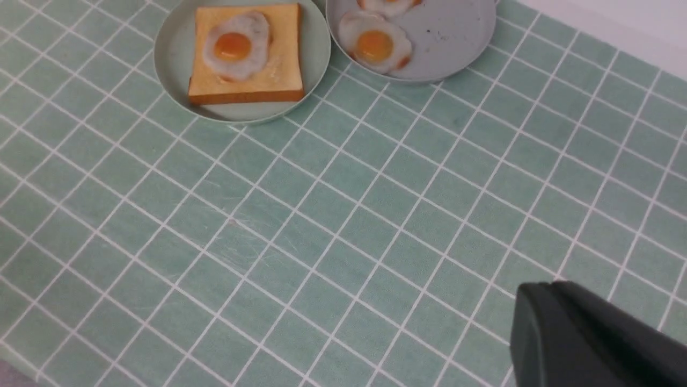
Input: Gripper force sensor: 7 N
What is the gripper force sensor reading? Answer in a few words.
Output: 7 N
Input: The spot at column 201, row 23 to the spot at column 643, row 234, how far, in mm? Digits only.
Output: 496
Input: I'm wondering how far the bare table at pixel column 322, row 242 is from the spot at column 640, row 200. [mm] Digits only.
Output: 317
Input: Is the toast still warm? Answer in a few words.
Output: Can't tell from the photo.
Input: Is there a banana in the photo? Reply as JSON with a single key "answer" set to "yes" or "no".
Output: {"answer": "no"}
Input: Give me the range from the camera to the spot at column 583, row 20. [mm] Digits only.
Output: 558
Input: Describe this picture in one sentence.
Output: Two plates of food, one with a fried egg on a slice of toast and the other with fried eggs, sit at the top of a green tiled surface, with a dark gripper at the lower right.
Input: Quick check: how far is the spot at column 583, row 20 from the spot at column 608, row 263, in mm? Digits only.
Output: 284
